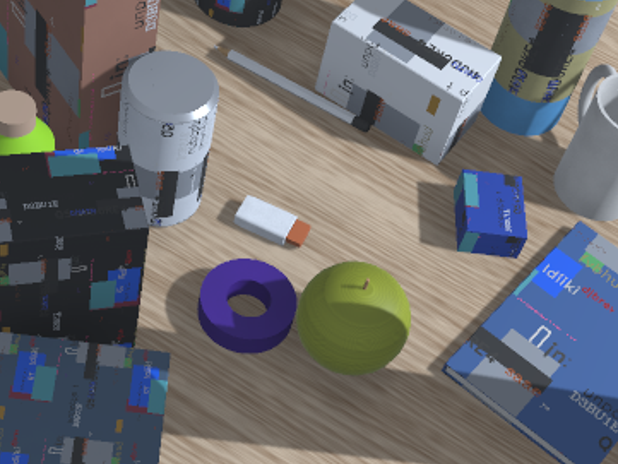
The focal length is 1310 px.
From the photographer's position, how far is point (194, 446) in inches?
34.25

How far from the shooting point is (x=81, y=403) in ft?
2.574

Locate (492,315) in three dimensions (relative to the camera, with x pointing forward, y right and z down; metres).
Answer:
(0.966, 0.135, 0.062)

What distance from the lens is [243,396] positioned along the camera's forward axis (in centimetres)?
90.0

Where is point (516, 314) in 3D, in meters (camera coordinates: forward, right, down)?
(0.971, 0.154, 0.061)

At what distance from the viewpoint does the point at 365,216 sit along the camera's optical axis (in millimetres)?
1016

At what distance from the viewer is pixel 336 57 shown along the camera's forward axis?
3.445ft

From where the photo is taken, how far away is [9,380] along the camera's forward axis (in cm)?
78.5

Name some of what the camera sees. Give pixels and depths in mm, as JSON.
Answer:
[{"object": "plug", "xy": [271, 221], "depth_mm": 982}, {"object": "pencil", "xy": [295, 89], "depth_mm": 1074}]

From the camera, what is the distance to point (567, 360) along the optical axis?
3.128 ft

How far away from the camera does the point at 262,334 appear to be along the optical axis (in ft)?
2.988
